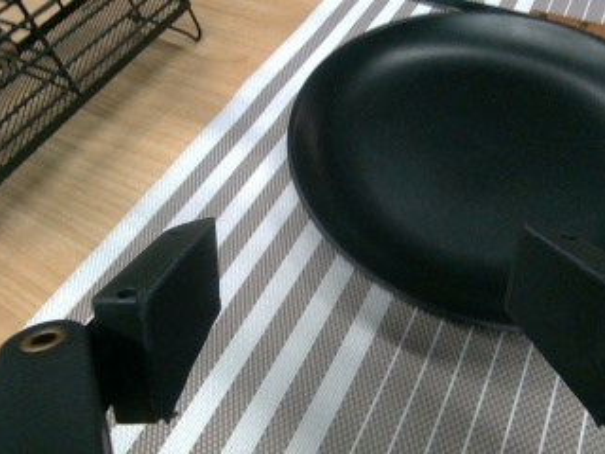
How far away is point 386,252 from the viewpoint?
187 millimetres

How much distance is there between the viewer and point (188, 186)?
241 mm

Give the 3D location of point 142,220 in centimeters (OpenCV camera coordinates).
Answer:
(-8.8, -0.4, 23.2)

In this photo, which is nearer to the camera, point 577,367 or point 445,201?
point 577,367

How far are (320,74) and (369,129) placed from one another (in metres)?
0.044

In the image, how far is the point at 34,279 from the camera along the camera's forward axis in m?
0.219

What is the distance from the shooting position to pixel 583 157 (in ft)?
0.702

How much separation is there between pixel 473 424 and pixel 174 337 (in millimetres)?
138

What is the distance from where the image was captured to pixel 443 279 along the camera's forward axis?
178 millimetres

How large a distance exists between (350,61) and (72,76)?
20.2 centimetres

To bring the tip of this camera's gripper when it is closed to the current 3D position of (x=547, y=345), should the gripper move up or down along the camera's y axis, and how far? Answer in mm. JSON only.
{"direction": "down", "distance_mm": 18}

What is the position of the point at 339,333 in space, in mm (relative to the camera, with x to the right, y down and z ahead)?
(17, 49, 186)

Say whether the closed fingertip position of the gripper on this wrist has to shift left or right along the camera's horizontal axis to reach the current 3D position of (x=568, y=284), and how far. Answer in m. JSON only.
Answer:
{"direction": "right", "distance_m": 0.037}

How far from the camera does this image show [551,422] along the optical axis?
6.22 inches

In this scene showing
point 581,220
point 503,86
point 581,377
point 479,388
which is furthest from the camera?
point 503,86

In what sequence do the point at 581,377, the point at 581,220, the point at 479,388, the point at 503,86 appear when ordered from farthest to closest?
the point at 503,86 > the point at 581,220 > the point at 479,388 > the point at 581,377

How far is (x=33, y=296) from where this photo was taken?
21.4 centimetres

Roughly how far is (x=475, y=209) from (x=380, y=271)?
0.225 ft

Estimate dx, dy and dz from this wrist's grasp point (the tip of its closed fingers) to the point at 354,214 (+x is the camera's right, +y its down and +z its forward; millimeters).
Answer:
(12, -13, 92)

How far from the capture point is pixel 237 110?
27.0cm

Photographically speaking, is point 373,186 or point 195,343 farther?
point 373,186

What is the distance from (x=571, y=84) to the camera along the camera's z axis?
0.239m

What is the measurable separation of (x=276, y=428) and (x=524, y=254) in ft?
0.409

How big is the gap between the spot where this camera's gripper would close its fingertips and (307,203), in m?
0.083

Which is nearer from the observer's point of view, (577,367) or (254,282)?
(577,367)

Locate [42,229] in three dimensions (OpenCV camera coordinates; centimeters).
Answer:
(-14.5, 0.2, 23.5)

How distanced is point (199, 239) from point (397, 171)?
15.5 centimetres
